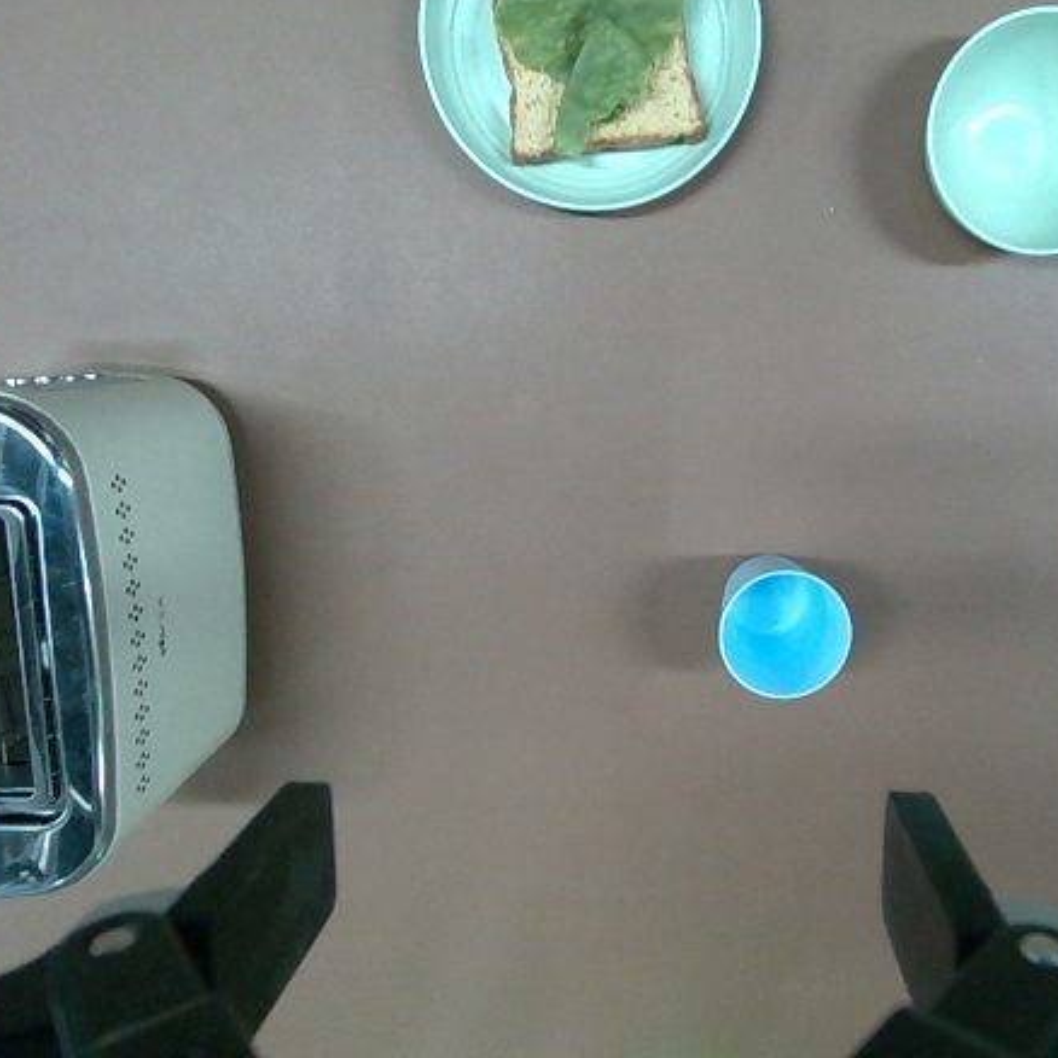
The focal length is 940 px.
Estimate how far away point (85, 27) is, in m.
0.56
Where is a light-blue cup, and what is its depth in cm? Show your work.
Pixel: (788, 629)
Opposite edges: (753, 688), (810, 574)
Span in the image = sqrt((810 - 753)^2 + (688 - 574)^2) = 127 px
True span ≈ 8.2 cm
Depth = focal length * true span / span in the image = 940 * 8.2 / 127 = 60.7 cm
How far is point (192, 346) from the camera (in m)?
0.59
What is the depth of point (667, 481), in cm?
61.0
